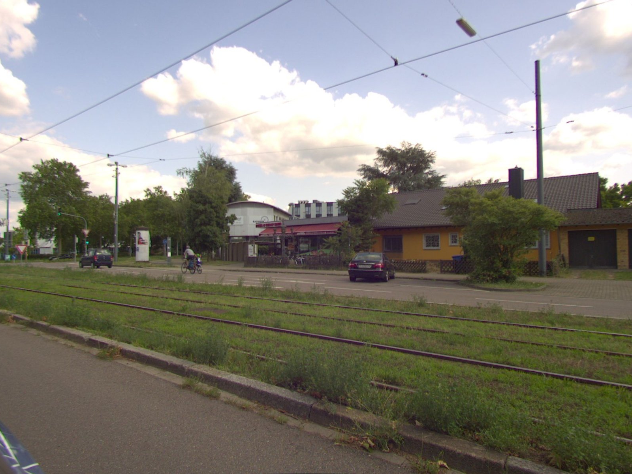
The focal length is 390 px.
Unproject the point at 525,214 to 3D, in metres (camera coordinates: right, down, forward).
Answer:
(8.57, -0.90, 16.20)

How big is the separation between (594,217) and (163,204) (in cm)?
6096

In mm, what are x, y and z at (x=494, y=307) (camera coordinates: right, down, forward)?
(4634, 1775, 10289)

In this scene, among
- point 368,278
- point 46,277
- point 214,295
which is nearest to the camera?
point 214,295

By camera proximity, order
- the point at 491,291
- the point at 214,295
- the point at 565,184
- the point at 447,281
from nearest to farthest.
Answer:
the point at 214,295, the point at 491,291, the point at 447,281, the point at 565,184

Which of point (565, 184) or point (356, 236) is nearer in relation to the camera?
point (356, 236)

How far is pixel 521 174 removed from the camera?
3127 cm

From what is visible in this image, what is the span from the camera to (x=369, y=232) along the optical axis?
31760 mm

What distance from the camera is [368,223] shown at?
106 ft

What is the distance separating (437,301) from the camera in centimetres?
1152

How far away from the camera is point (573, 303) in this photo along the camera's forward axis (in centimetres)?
1138

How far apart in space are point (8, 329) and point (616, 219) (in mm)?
27935

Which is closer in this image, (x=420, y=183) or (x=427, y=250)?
(x=427, y=250)

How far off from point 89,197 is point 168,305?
74744 millimetres

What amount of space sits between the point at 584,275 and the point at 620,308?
12.1 meters

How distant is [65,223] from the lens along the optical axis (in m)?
68.9

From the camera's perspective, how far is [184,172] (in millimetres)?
47848

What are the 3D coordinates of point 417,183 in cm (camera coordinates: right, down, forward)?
(1467, -756, 5690)

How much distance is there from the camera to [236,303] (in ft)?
35.6

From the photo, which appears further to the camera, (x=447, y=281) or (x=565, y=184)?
(x=565, y=184)

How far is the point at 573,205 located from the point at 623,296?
666 inches

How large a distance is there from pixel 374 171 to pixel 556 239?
3681 centimetres

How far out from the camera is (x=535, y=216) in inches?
626
